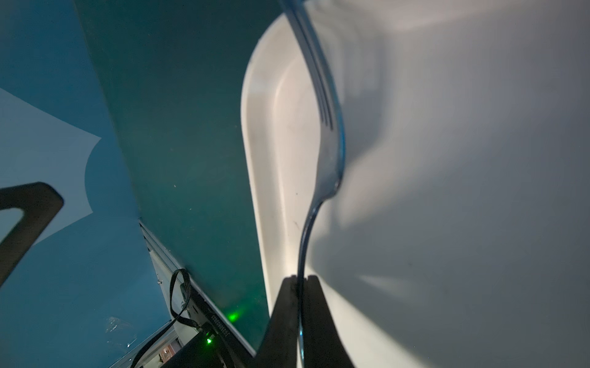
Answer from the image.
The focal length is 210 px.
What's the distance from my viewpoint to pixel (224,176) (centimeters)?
14.0 cm, roughly.

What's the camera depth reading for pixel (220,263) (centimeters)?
Maybe 18.7 cm.

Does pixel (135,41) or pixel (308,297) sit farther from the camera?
Probably pixel (135,41).

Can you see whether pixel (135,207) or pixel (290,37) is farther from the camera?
Pixel (135,207) is more distant.

